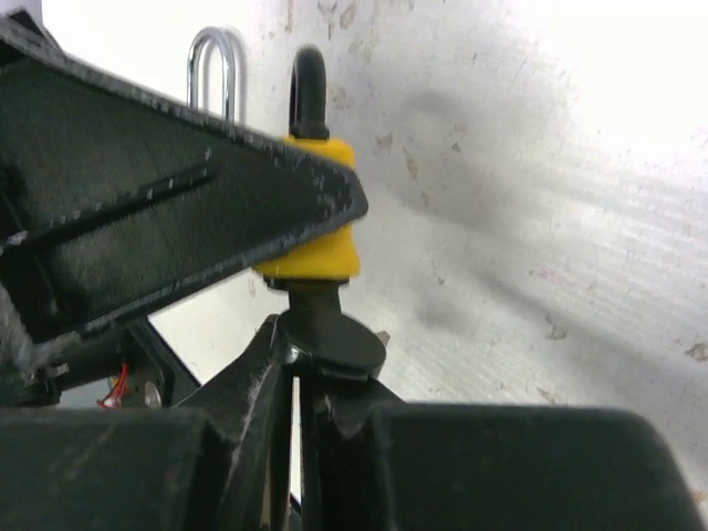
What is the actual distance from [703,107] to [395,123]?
9.7 centimetres

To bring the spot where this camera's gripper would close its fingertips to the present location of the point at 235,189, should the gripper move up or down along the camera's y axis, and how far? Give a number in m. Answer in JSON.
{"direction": "up", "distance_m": 0.035}

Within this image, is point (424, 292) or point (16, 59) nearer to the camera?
point (16, 59)

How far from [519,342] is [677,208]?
63mm

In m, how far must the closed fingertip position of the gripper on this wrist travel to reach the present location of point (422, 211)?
0.07

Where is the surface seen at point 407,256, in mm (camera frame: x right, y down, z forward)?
(21, -4, 199)

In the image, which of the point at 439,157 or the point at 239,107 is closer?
the point at 439,157

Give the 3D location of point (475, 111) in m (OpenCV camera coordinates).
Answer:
(0.041, -0.053, 0.169)

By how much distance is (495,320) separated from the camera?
177 mm

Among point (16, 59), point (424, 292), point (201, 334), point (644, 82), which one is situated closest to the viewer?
point (16, 59)

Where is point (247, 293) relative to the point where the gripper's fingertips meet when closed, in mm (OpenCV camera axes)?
(-47, -1, 138)

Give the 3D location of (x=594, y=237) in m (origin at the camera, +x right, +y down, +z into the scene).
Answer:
(0.071, -0.008, 0.150)

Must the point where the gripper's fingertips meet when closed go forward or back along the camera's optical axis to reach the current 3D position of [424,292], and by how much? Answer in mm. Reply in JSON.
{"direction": "forward", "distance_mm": 48}

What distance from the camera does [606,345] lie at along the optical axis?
0.15 metres

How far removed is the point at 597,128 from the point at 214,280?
0.12 m

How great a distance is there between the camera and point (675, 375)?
0.465 ft

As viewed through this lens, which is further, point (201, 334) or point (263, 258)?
point (201, 334)

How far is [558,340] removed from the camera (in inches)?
6.40

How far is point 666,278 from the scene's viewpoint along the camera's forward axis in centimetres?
13.9

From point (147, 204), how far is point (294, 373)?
0.05m

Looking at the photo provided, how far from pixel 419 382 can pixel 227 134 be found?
5.48 inches

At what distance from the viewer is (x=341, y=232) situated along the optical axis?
0.396ft

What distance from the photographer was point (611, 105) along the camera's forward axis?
141mm

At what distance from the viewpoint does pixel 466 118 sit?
171 millimetres

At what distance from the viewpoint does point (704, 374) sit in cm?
13.7

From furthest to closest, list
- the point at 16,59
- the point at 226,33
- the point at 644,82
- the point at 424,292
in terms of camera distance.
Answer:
the point at 226,33 → the point at 424,292 → the point at 644,82 → the point at 16,59

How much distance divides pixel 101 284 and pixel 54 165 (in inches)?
1.09
